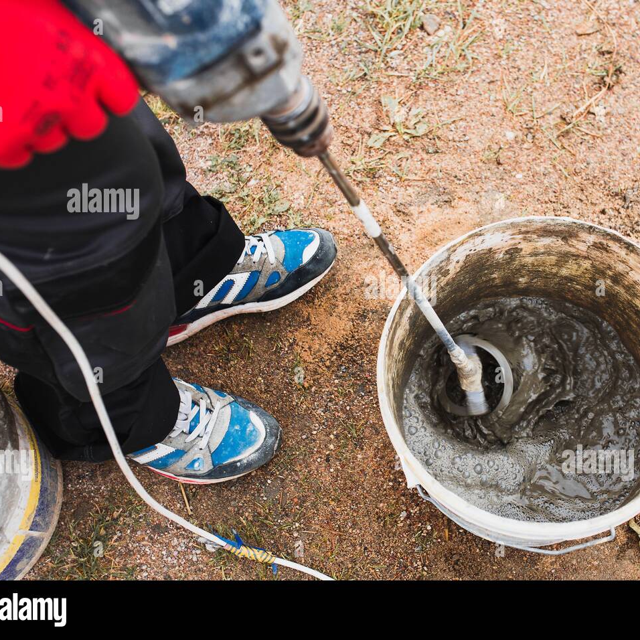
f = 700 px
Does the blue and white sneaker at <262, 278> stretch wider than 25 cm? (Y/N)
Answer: N
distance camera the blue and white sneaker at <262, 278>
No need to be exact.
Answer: 97 cm
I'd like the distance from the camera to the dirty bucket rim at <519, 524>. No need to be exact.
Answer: 67 cm
